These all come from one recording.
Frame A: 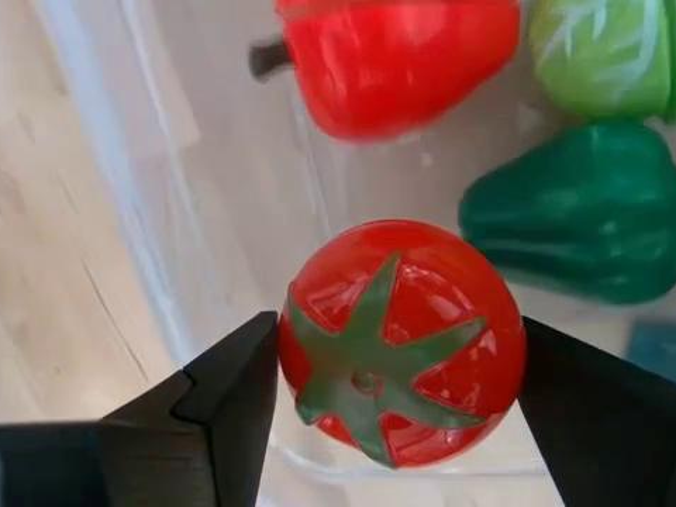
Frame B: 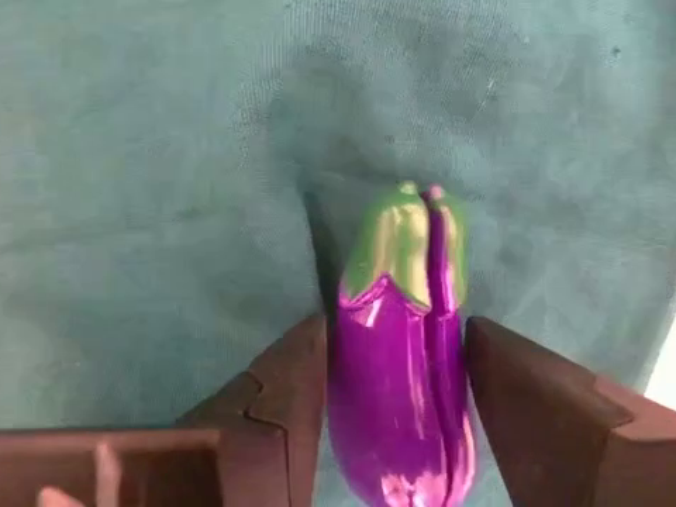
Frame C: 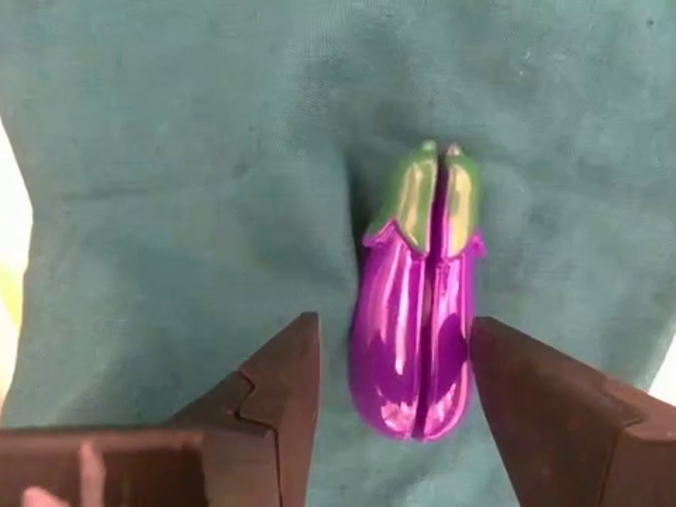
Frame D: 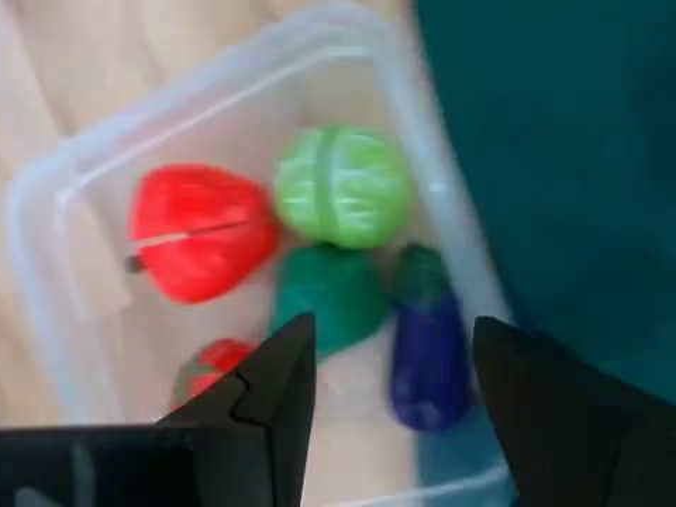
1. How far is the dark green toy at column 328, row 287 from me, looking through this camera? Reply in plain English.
Roughly 173 millimeters.
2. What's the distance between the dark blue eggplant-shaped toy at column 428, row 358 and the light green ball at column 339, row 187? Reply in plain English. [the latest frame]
That's roughly 73 millimeters.
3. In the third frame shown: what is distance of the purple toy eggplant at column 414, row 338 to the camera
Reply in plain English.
Approximately 112 millimeters.
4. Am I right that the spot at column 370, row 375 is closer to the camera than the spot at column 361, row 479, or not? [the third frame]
Yes.
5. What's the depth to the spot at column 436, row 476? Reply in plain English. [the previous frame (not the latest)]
Approximately 143 millimeters.
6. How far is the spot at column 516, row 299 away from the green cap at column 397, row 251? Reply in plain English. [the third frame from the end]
They're about 39 millimeters apart.
